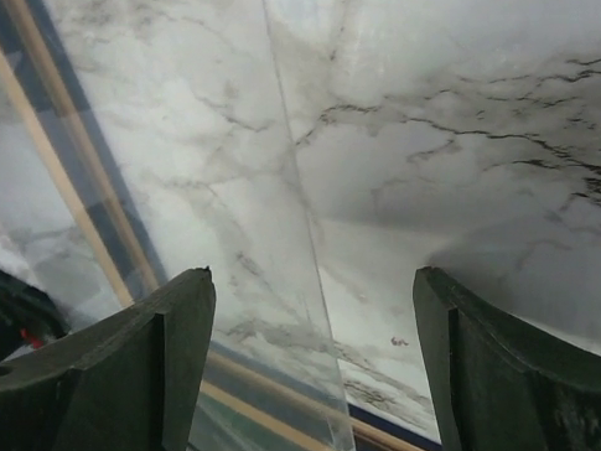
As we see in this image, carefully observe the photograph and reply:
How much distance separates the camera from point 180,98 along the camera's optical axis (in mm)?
168

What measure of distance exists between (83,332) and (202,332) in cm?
4.2

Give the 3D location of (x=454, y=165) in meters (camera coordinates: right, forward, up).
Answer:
(0.039, 0.121, 0.015)

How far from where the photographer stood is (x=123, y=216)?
0.239m

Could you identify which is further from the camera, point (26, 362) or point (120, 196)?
point (120, 196)

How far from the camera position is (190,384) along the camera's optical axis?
0.125 meters

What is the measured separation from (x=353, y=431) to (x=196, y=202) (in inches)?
5.20

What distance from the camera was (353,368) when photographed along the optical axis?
20.7 centimetres

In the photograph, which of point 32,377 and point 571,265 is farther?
point 571,265

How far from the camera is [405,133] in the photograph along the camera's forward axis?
124mm

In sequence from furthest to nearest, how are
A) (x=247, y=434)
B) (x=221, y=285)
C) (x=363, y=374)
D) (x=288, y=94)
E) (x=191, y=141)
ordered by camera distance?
(x=247, y=434)
(x=221, y=285)
(x=363, y=374)
(x=191, y=141)
(x=288, y=94)

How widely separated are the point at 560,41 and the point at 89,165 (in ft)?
0.660

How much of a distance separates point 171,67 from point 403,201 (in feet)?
0.288

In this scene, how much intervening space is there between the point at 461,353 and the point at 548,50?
0.064 metres

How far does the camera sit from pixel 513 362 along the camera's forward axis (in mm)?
74

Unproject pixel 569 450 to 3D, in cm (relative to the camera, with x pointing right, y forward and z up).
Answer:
(3.1, 5.4, -2.6)

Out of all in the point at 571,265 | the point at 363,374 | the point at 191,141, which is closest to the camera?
the point at 571,265

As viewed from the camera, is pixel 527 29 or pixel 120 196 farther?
pixel 120 196

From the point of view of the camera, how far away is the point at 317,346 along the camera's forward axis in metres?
0.213

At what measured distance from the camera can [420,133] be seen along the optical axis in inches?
4.77

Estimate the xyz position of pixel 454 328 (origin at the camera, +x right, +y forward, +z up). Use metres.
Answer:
(0.033, 0.103, -0.022)

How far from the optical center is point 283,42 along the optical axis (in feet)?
0.425

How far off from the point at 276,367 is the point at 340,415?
3.9 centimetres
